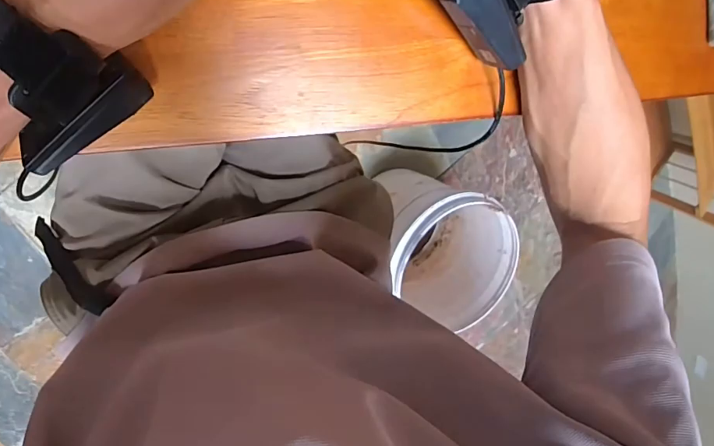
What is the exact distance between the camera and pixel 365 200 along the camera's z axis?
0.47 m

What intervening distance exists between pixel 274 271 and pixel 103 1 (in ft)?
0.89

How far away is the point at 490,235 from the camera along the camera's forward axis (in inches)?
38.82

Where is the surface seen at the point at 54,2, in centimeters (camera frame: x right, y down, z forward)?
(-9.9, -7.4, 12.5)

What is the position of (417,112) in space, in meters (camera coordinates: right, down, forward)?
(0.037, -0.064, 0.280)

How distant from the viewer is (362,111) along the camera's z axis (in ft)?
0.88

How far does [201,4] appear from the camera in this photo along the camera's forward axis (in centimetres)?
21.6

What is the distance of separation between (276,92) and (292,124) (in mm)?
20

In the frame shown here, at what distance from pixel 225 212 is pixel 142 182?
0.09 meters

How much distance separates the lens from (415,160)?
1166 mm

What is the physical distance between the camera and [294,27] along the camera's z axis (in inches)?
9.30

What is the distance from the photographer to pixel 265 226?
40.0cm

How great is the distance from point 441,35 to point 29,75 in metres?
0.23

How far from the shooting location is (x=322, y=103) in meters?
0.26

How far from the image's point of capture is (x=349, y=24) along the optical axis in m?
0.25

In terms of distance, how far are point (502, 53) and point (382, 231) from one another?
0.810 ft

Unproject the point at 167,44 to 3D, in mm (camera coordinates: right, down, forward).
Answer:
(-94, -90, 216)
